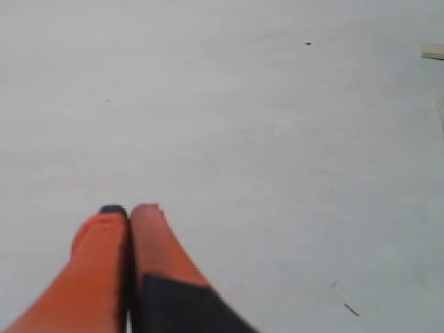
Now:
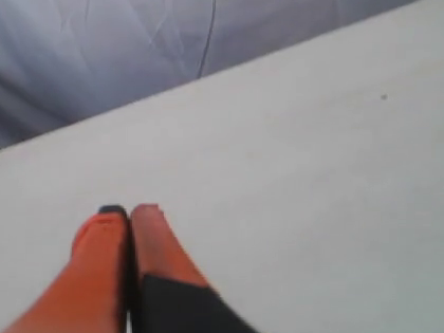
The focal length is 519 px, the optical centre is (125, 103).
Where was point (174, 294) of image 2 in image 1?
on the gripper
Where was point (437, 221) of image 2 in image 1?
[324, 162]
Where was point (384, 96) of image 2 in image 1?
[305, 43]
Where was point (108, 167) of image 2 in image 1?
[25, 49]
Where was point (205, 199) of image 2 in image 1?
[118, 100]
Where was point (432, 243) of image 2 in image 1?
[315, 180]
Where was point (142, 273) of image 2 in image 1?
on the gripper
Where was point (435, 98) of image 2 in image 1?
[349, 56]
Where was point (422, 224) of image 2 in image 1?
[310, 162]
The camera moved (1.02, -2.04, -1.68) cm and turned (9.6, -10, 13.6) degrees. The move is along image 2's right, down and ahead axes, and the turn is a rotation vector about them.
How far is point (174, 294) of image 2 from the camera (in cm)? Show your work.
In image 1: it moves with the camera, so can't triangulate
Depth ~ 8.0 cm
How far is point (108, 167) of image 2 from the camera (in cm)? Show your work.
In image 1: (25, 49)
Lens distortion: small
Without the rotation = (25, 49) rotated by (-9.6, 10, -13.6) degrees = (117, 150)
Disparity in y = 150 - 167 = -17 px
Pixels from centre = 150 - 103 = 47 px
Depth = (focal length * move down - pixels from centre * move ahead) / disparity = (519 * (-2.04) - 47 * (-1.68)) / (-17) = (-1058.76 - (-78.96)) / (-17) = -979.8 / (-17) = 57.6 cm
